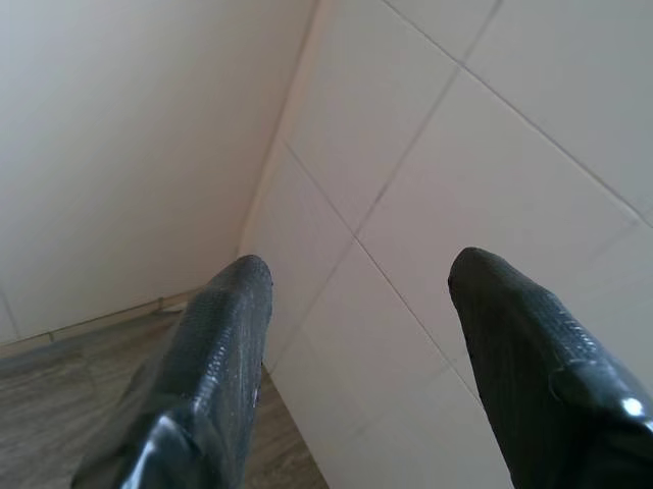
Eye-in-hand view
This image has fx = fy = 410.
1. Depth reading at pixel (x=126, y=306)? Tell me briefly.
The z-distance from the camera to pixel (x=126, y=306) is 797 millimetres.
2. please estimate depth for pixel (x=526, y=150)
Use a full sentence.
The estimated depth of pixel (x=526, y=150) from the camera is 339 millimetres.
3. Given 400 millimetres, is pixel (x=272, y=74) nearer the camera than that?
Nope.
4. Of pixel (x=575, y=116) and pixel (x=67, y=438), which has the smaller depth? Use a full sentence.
When pixel (x=575, y=116) and pixel (x=67, y=438) are compared by distance to the camera, the closer is pixel (x=575, y=116).
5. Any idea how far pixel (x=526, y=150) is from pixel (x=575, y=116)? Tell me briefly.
From pixel (x=526, y=150) to pixel (x=575, y=116) it is 43 millimetres.
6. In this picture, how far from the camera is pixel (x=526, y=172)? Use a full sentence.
The estimated depth of pixel (x=526, y=172) from the camera is 343 millimetres.
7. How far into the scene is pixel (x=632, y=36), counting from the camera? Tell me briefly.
The scene depth at pixel (x=632, y=36) is 270 millimetres.
